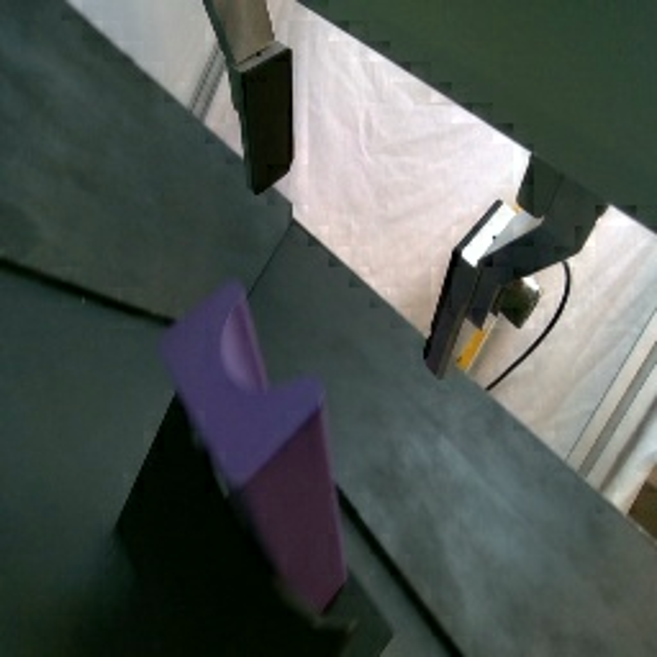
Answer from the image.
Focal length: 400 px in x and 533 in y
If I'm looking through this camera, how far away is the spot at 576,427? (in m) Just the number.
0.499
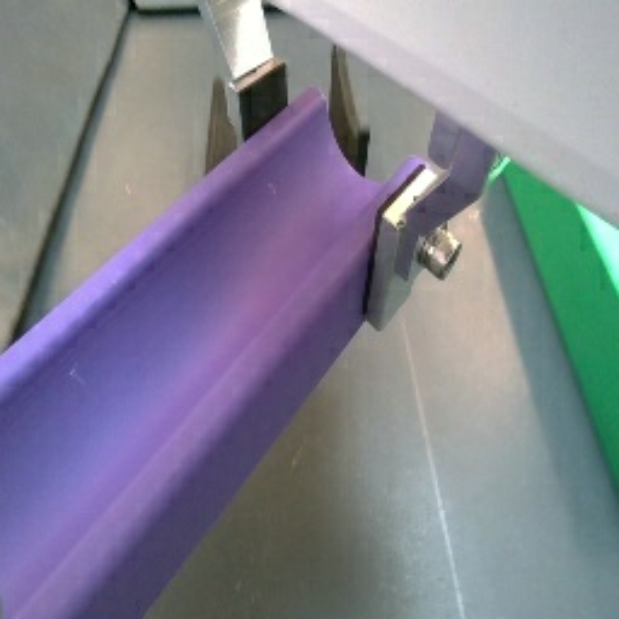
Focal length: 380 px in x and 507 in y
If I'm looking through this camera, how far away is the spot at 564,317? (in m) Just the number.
0.242
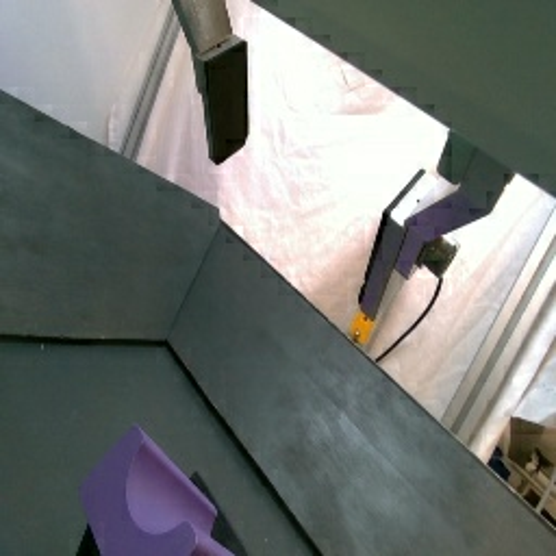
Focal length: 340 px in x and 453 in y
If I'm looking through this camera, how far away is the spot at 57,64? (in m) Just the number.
0.840
